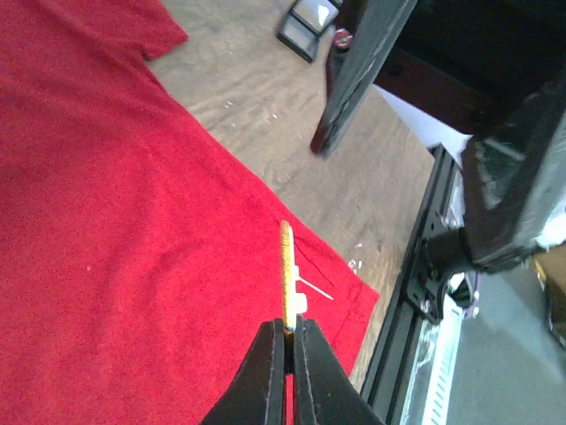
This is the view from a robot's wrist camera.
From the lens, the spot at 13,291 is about 0.22 metres away.
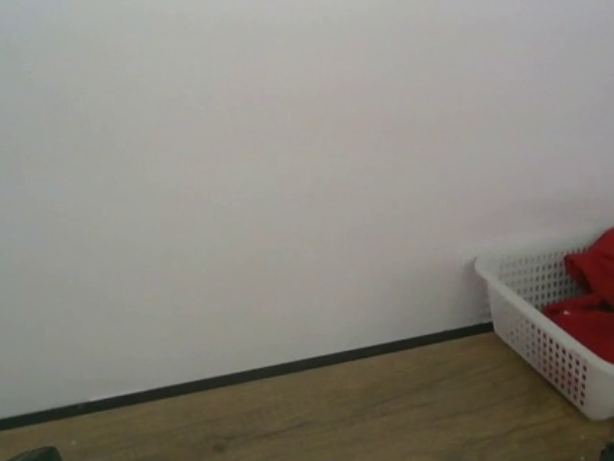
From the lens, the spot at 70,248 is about 0.59 metres away.
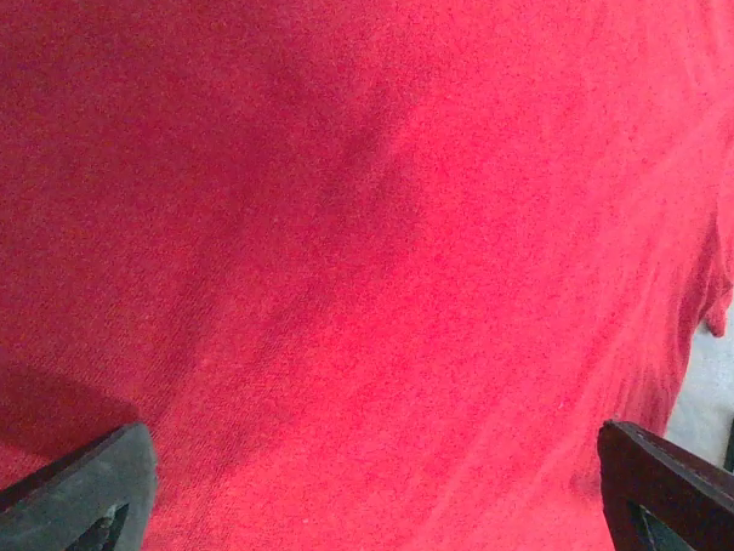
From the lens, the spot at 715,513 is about 0.06 metres away.
